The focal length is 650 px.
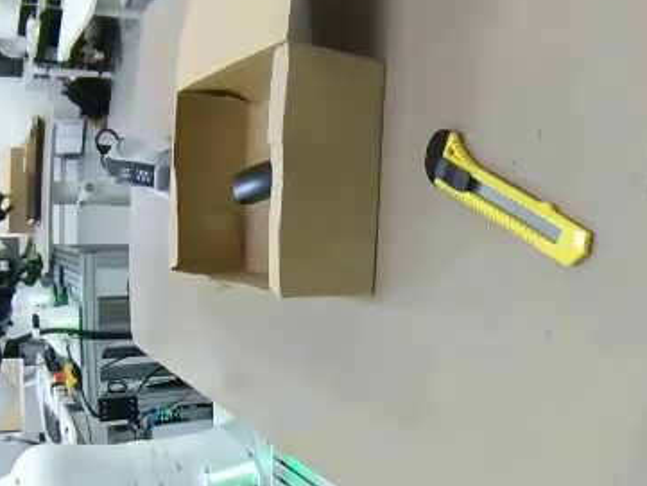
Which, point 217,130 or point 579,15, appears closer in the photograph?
point 579,15

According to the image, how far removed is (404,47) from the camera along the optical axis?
1.547 feet

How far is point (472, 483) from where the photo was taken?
402mm

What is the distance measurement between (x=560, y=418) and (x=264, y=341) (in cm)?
37.7

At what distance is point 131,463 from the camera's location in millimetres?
912

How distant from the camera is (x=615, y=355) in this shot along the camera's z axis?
312mm

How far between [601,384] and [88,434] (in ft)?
7.96

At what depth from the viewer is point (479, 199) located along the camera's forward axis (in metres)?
0.39

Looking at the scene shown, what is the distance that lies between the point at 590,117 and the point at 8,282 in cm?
97.4

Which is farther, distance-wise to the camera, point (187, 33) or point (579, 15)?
point (187, 33)

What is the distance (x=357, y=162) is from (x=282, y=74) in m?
0.09

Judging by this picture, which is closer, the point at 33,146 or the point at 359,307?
the point at 359,307

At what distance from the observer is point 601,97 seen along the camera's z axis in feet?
1.06

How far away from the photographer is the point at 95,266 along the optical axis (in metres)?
2.36

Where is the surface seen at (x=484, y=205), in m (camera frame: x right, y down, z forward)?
(0.098, -0.024, 0.389)

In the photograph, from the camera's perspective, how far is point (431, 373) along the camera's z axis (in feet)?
1.44

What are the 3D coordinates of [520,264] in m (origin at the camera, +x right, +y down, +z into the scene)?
(0.117, 0.011, 0.372)

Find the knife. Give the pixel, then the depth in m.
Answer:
(509,199), 0.375 m
